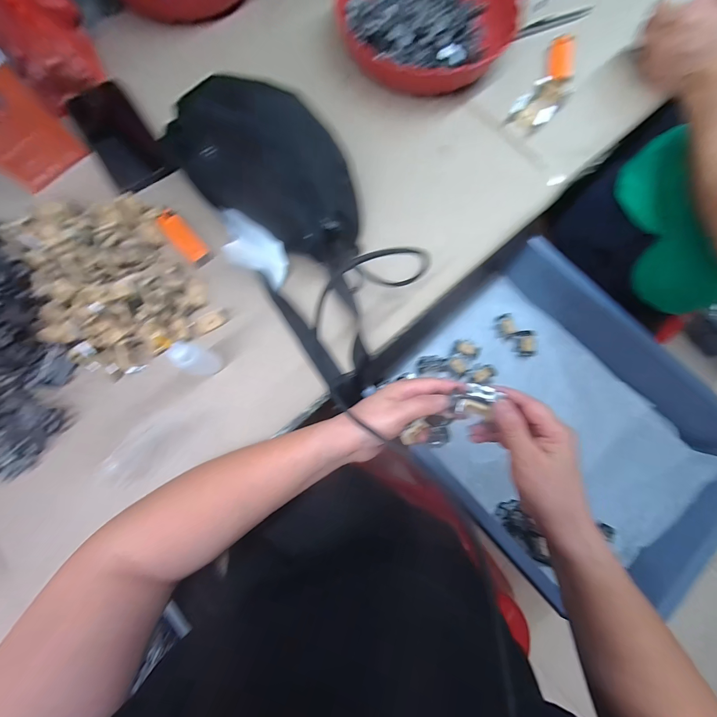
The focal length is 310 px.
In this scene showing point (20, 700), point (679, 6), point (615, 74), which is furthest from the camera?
point (615, 74)

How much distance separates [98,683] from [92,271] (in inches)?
14.34

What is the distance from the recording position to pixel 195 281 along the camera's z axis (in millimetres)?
355

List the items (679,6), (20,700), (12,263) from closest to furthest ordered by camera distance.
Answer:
(20,700)
(12,263)
(679,6)

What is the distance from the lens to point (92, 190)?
1.254 feet

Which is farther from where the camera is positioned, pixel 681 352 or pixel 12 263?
pixel 681 352

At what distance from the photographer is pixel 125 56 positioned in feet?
1.325

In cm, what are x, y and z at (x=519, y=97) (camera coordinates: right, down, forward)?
(22.3, -36.2, 42.6)

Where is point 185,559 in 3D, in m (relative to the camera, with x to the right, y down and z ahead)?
(-0.140, 0.162, 0.248)

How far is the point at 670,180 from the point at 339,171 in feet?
1.646

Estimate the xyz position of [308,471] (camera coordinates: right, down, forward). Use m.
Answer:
(-0.046, 0.106, 0.286)

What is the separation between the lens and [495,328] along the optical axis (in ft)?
2.051

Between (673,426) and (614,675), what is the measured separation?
19.47 inches

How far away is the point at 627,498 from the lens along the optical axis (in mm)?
553

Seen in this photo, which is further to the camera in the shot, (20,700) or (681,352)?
(681,352)

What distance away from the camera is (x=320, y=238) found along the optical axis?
32.4 cm

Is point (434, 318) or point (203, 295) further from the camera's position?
point (434, 318)

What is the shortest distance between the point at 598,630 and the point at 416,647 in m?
0.243

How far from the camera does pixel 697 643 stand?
108.3cm

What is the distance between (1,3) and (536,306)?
0.855m

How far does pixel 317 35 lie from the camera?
1.477 feet

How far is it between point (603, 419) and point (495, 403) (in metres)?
0.473

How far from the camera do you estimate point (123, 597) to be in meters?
0.214
